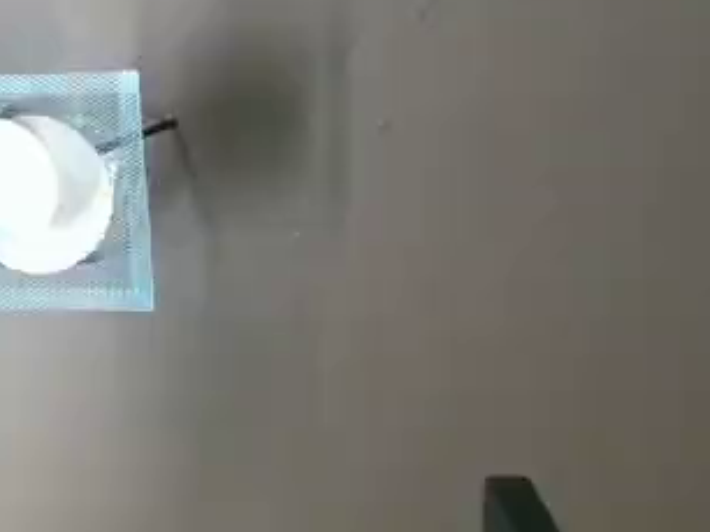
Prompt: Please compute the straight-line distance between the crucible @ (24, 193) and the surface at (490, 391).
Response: 33.7 cm

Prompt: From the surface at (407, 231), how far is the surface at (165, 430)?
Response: 21.6 cm

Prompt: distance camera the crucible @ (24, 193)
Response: 43.7 cm

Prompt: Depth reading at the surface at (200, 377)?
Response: 61.7 cm

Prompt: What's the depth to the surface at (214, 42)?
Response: 56.5 cm

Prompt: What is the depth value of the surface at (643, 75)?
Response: 57.4 cm

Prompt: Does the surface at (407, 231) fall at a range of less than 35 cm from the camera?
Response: No

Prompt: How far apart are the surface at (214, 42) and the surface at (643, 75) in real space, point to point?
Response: 27.3 cm

